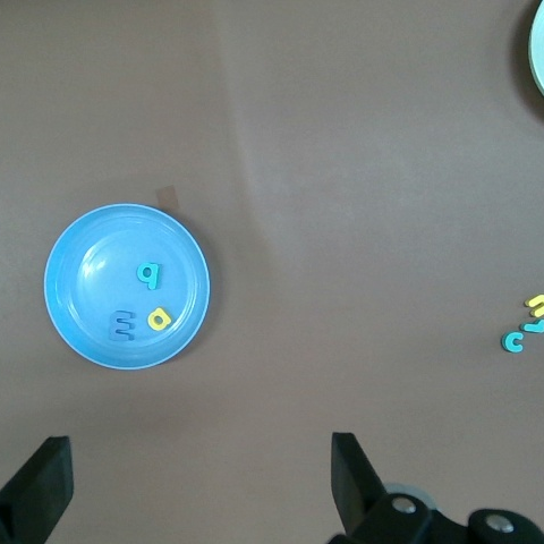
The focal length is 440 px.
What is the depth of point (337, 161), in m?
0.53
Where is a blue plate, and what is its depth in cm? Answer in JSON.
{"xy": [126, 277], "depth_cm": 54.0}
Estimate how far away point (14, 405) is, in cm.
56.0
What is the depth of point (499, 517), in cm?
9.6
